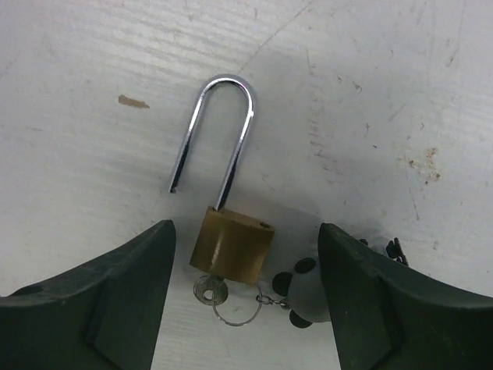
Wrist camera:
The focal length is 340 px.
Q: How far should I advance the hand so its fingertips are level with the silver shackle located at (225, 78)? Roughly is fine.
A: 4 centimeters more.
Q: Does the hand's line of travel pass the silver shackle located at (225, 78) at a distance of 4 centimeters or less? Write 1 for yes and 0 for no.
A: 0
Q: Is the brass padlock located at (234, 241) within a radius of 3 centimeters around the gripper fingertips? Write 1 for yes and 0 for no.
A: 1
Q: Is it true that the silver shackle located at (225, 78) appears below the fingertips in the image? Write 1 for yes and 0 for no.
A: 0.
